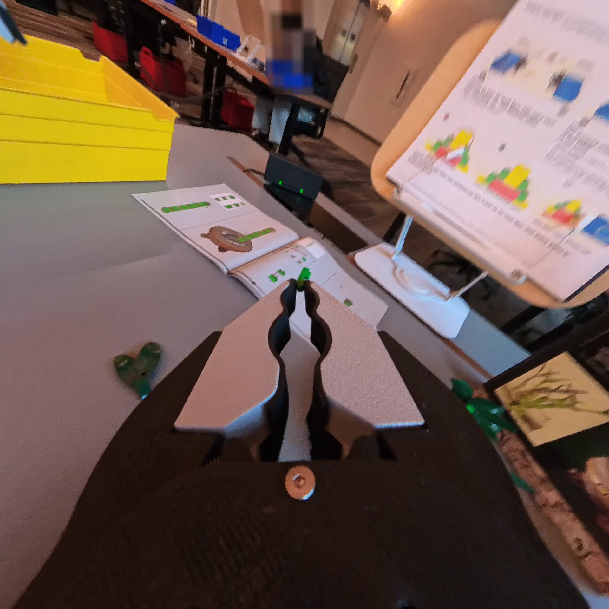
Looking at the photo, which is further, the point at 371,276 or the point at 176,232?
the point at 371,276

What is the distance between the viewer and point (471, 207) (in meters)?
0.35

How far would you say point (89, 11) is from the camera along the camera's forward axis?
151.70 inches

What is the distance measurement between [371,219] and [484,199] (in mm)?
2585

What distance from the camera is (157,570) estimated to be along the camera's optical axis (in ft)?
0.13

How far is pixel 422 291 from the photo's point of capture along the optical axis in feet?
1.57

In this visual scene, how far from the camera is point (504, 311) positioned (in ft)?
7.89

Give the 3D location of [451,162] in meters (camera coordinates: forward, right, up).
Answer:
(0.356, 0.204, 0.198)

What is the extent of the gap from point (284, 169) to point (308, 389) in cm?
48.8

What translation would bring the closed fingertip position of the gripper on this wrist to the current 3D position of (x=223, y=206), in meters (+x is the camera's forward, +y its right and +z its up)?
(0.286, -0.137, 0.156)

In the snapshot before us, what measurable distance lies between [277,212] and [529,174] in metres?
0.38

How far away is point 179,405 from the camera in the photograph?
6.9 centimetres

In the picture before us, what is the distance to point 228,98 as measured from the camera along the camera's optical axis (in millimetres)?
2914

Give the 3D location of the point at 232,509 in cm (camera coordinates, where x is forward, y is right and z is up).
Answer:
(4.7, -1.3, -3.7)

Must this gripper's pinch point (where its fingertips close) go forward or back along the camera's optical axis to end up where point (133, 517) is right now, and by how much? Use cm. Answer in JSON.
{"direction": "back", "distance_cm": 10.8}

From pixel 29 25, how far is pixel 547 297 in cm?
512.1

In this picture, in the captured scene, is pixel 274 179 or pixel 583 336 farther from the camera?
pixel 274 179

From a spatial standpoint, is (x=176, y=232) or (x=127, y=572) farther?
(x=176, y=232)

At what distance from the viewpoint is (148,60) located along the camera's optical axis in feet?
9.09

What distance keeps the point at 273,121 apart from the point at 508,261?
2696 mm

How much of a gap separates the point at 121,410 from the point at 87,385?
33 mm

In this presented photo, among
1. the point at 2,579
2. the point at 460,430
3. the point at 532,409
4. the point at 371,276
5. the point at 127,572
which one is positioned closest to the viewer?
the point at 127,572

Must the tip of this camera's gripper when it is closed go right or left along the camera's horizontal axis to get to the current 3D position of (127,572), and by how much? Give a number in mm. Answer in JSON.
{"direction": "left", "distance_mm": 26}

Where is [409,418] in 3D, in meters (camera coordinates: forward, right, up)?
(0.066, 0.027, -0.029)

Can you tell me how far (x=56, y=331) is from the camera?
0.21 m

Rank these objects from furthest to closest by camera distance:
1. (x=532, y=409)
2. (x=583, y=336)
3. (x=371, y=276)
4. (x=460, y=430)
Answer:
1. (x=371, y=276)
2. (x=532, y=409)
3. (x=583, y=336)
4. (x=460, y=430)

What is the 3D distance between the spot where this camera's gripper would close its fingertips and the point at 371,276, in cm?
34.3
